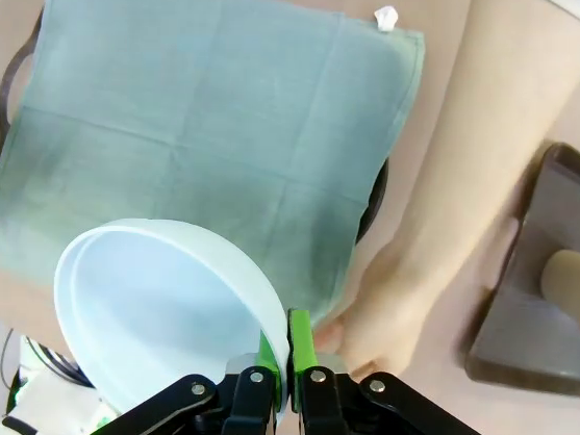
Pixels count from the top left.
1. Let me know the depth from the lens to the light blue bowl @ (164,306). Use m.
Looks like 0.154 metres.
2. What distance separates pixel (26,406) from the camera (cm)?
Close to 42.1 centimetres.
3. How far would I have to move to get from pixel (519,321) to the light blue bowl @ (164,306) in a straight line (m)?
Close to 0.413 metres.
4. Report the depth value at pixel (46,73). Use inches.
It's roughly 13.1 inches from the lens.
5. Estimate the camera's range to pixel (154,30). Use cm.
Looks like 33.3 centimetres.
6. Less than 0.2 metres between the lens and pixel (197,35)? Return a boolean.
False
